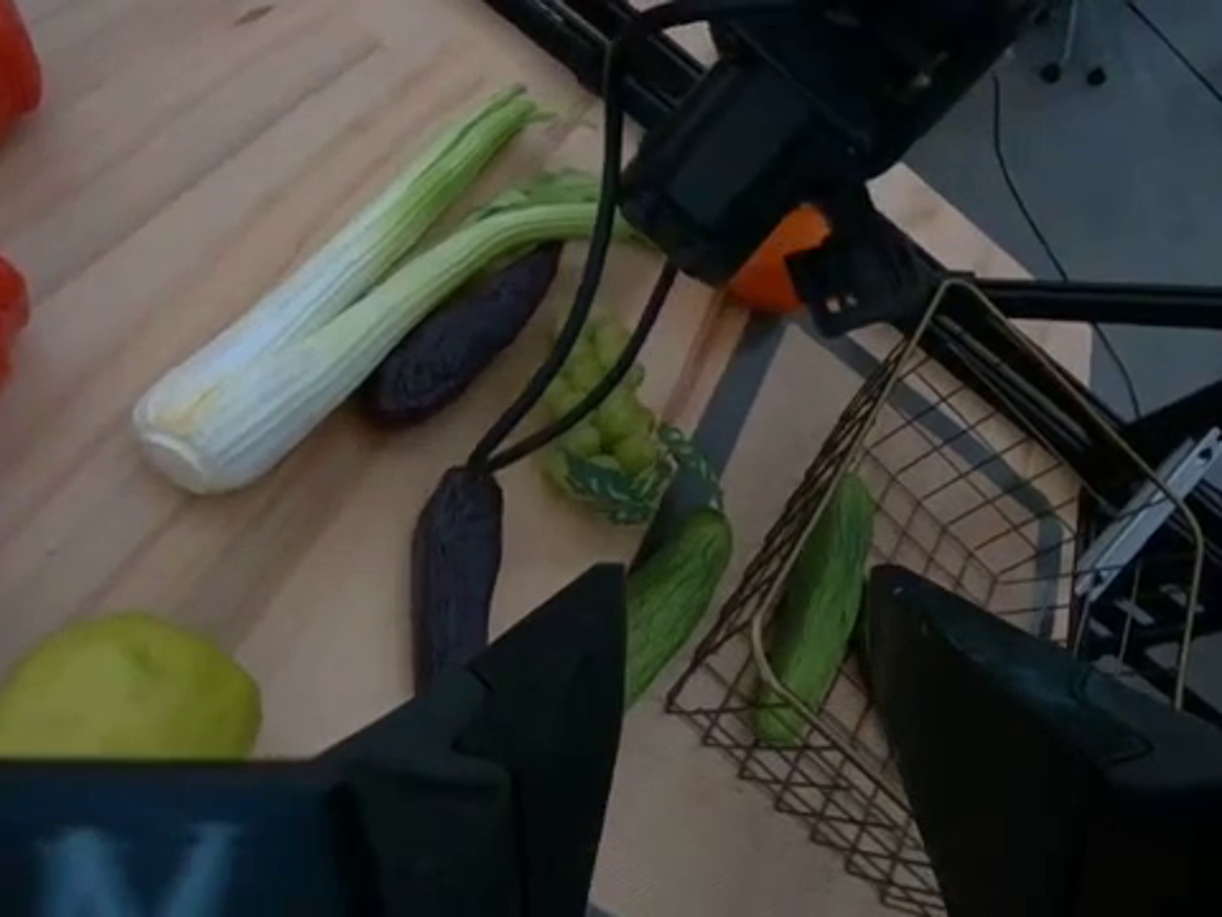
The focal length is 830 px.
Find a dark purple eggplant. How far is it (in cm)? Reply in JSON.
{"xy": [439, 357], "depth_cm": 38.6}
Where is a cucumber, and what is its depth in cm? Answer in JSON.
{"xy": [818, 615], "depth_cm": 43.1}
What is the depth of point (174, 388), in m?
0.310
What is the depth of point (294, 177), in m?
0.415
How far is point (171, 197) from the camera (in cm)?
37.8
